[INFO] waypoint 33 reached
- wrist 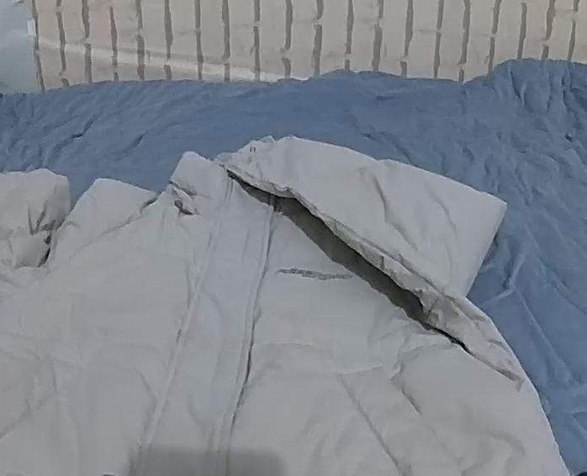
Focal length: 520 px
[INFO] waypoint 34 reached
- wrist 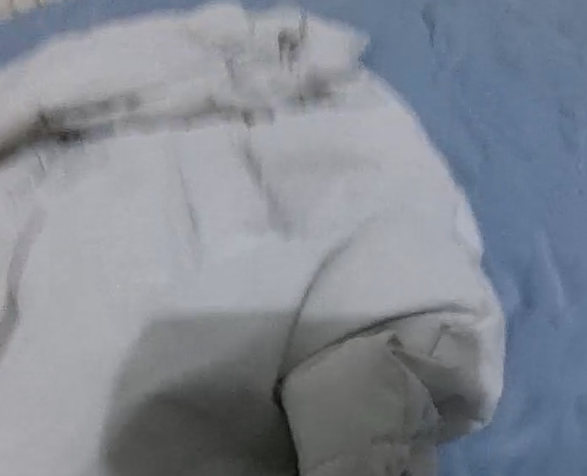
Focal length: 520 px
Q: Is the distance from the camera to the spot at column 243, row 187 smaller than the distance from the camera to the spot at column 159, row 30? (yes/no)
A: yes
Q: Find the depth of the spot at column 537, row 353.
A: It's 0.209 metres away.
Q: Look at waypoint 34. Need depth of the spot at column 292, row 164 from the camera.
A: Maybe 0.266 metres.
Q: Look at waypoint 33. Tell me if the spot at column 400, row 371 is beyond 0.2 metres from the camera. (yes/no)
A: yes
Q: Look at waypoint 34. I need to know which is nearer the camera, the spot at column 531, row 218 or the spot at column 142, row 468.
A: It looks like the spot at column 142, row 468 is nearer.
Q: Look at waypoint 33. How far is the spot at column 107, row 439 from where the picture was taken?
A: It's roughly 0.277 metres from the lens.
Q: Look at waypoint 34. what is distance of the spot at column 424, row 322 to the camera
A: That's 0.123 metres.
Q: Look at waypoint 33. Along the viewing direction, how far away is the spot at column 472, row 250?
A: I'd estimate 0.467 metres.
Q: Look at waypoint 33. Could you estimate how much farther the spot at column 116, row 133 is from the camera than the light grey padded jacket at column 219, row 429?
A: The spot at column 116, row 133 is 0.714 metres farther back.
